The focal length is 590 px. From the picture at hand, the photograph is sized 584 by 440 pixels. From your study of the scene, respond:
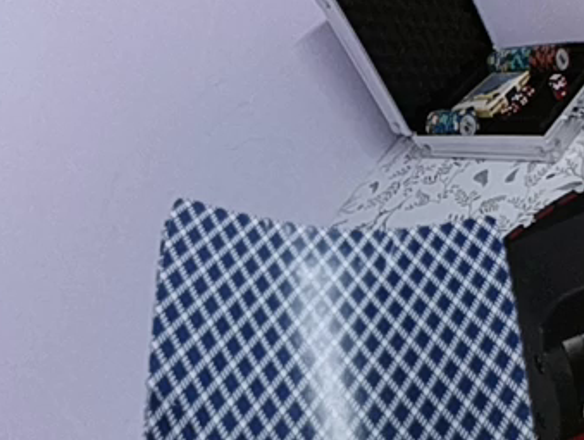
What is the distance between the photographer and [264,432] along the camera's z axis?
0.08 meters

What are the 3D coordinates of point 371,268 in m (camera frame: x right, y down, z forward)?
(0.014, 0.008, 0.101)

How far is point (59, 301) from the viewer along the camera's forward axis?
544mm

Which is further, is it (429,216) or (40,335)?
(429,216)

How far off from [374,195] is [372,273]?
629 mm

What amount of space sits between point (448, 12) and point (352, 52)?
155mm

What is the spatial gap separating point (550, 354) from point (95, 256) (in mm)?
494

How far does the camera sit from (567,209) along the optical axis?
47.5 centimetres

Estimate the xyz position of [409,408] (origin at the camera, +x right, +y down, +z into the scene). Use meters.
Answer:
(0.017, 0.028, 0.083)

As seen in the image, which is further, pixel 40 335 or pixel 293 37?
pixel 293 37

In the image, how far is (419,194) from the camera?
66.1 cm

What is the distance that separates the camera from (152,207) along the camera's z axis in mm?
605

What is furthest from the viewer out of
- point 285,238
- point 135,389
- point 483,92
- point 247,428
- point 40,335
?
point 483,92

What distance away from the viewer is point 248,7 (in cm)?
67.4

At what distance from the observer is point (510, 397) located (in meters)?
0.08

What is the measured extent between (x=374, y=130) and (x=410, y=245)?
2.298ft

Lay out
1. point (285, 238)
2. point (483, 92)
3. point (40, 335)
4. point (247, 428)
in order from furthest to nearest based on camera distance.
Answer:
point (483, 92)
point (40, 335)
point (285, 238)
point (247, 428)

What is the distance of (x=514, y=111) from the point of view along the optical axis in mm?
636

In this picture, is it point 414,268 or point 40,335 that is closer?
point 414,268

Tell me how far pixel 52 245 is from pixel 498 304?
1.723 ft

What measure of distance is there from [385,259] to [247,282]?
24mm

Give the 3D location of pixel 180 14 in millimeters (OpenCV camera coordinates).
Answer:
(-127, -227, 622)

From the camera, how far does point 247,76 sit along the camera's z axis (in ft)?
2.20
